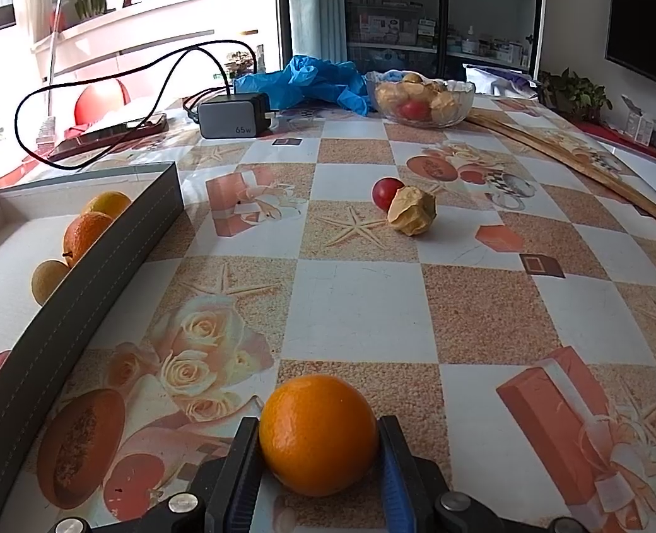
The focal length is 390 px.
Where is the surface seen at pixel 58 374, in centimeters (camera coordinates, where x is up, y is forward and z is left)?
(-4.1, 13.0, 11.4)

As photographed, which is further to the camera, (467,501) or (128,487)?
(128,487)

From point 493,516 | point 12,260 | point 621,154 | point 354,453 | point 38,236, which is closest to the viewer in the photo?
point 493,516

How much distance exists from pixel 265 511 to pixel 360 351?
0.236 feet

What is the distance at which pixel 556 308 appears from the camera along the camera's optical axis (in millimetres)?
170

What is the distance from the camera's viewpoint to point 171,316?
16.5 cm

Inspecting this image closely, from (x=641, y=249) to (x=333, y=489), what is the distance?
28.0 centimetres

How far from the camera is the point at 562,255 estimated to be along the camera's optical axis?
206mm

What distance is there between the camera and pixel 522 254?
205 mm

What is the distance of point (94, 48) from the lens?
144.4 cm

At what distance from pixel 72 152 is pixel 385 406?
472mm

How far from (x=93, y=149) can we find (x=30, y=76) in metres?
1.929

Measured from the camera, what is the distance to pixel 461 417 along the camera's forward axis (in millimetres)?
124

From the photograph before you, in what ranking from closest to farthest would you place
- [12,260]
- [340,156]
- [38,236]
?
[12,260] → [38,236] → [340,156]

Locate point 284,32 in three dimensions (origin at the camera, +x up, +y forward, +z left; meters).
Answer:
(0.917, 1.303, 0.155)

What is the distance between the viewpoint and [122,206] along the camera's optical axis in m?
0.205

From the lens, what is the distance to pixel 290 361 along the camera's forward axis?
0.145m

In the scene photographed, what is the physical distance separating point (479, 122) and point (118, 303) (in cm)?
42.1

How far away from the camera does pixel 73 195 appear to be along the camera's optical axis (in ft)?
0.816

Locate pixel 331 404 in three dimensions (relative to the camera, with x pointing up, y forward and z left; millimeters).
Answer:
(-36, 97, -1)

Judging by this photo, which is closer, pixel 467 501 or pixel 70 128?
pixel 467 501

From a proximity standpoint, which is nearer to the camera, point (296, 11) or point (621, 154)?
point (296, 11)

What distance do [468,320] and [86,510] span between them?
17.0 cm
